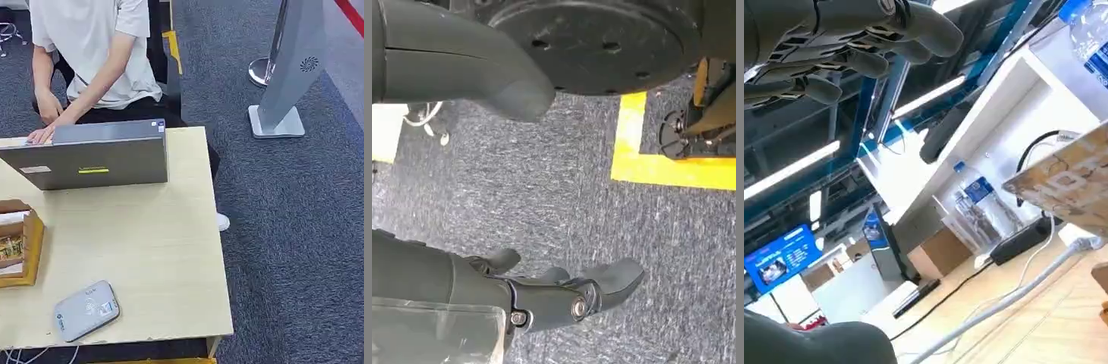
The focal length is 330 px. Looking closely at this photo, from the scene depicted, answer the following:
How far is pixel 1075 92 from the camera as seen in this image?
1.391 feet

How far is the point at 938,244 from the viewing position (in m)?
1.044

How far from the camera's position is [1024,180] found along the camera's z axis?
0.353 feet

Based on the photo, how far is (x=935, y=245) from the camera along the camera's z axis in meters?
1.043

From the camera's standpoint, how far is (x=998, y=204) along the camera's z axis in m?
0.831
